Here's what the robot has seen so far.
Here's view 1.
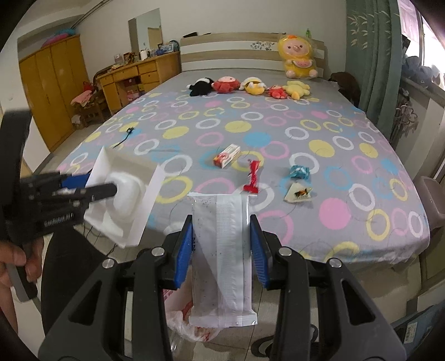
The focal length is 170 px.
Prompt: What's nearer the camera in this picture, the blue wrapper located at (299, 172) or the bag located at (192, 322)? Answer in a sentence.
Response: The bag is closer.

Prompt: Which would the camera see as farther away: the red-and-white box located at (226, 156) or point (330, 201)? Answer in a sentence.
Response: The red-and-white box located at (226, 156) is the more distant one.

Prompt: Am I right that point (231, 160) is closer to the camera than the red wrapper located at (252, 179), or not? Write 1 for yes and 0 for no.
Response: 0

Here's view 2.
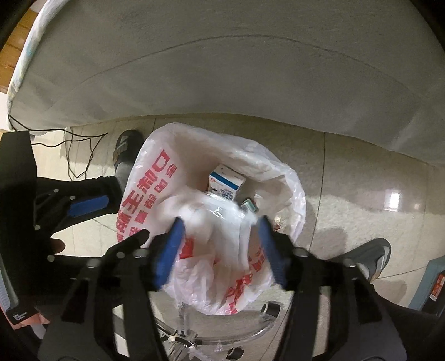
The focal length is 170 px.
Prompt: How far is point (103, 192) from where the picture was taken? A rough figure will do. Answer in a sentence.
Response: The camera is 0.31 m from point (103, 192).

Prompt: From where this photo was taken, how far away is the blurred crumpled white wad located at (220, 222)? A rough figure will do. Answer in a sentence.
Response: That's 0.37 m.

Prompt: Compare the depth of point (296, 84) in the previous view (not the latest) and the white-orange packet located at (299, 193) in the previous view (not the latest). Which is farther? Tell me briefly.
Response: Point (296, 84) in the previous view (not the latest), I'd say.

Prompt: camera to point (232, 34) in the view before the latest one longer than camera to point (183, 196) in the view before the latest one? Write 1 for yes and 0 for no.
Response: 1

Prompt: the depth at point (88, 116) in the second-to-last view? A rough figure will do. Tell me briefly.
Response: Approximately 2.13 m.

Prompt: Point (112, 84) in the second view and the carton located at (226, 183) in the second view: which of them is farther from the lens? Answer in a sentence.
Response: That's the carton located at (226, 183) in the second view.

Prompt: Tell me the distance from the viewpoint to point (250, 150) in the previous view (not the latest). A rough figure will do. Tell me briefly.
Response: 0.57 m.

